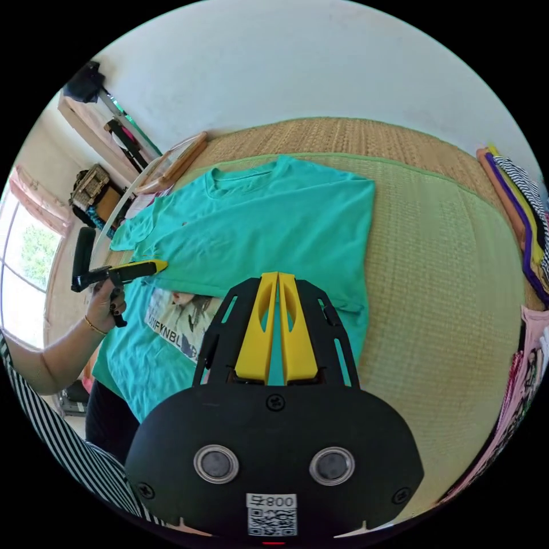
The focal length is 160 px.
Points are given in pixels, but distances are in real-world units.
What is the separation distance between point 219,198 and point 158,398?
2.410 feet

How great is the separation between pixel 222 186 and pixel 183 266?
366mm

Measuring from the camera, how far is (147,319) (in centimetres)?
46.5

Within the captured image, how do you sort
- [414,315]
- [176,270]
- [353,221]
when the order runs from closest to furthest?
[414,315] → [353,221] → [176,270]

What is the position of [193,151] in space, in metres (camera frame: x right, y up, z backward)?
(-0.565, 0.873, -0.807)

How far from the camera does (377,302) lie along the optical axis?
0.283 meters

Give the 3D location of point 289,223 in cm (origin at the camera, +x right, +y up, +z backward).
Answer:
(3.7, 14.4, -40.4)

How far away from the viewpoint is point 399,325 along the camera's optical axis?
0.253 meters

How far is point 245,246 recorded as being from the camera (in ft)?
1.385

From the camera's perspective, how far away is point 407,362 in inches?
8.77

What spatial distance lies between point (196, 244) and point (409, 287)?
600 mm

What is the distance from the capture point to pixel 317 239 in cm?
36.3

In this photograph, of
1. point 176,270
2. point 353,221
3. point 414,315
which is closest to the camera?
point 414,315

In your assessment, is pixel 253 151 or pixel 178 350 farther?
pixel 253 151

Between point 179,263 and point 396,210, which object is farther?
point 179,263

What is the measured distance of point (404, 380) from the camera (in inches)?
8.40

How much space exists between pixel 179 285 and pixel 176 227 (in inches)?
11.46

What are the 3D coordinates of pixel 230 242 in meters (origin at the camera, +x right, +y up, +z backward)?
(-0.129, 0.106, -0.442)

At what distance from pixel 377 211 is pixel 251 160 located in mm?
561

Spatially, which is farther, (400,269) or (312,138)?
(312,138)

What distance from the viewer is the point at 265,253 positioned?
0.396 meters

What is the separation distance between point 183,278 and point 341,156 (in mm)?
686

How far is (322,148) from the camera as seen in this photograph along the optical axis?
0.494 metres
